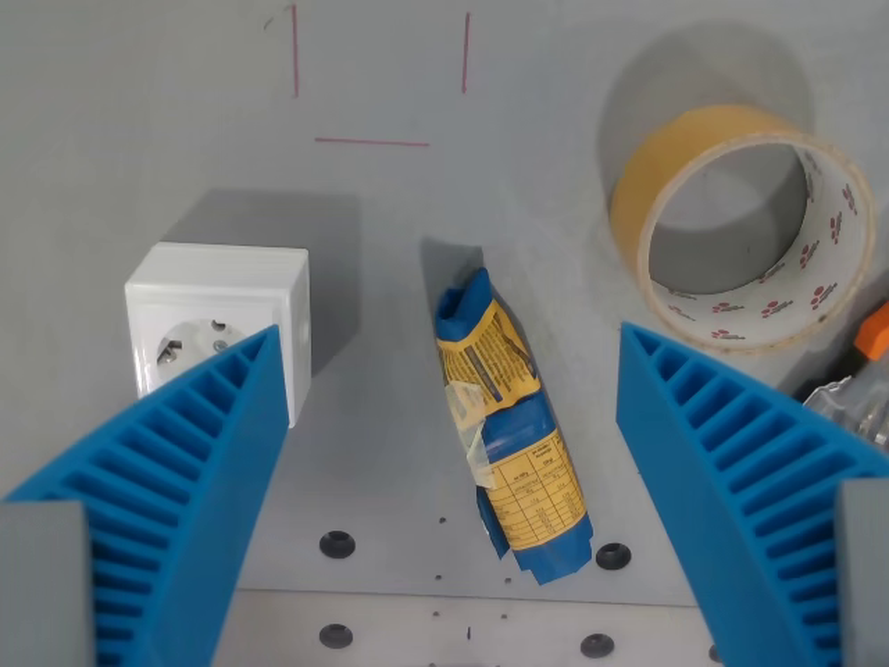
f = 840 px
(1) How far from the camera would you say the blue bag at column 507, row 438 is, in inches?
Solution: 14.5 in
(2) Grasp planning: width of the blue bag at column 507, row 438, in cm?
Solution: 4.2 cm
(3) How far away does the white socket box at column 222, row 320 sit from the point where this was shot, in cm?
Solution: 31.9 cm
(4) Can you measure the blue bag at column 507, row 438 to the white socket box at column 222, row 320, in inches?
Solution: 5.2 in
